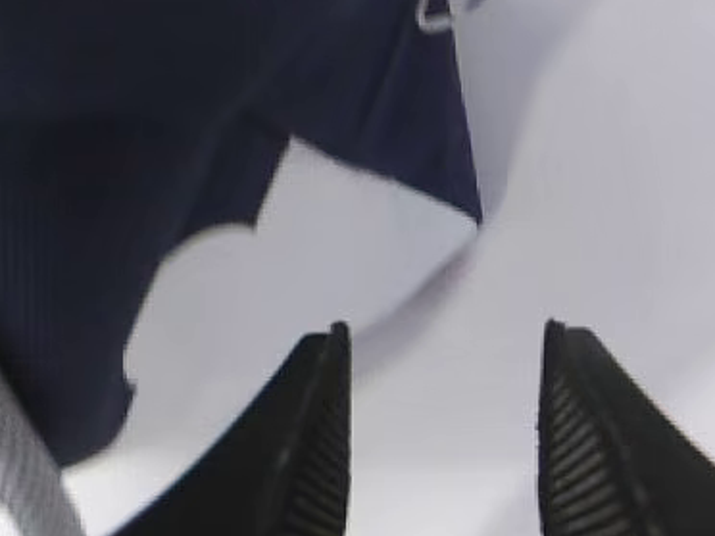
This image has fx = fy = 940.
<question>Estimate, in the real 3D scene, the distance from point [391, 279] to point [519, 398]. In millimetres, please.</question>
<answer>57</answer>
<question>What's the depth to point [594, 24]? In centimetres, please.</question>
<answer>30.5</answer>
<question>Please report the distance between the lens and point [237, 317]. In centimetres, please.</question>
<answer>32.8</answer>
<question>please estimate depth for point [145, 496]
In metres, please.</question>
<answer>0.328</answer>
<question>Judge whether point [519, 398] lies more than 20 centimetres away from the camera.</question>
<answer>Yep.</answer>
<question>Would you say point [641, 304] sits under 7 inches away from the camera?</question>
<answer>Nope.</answer>
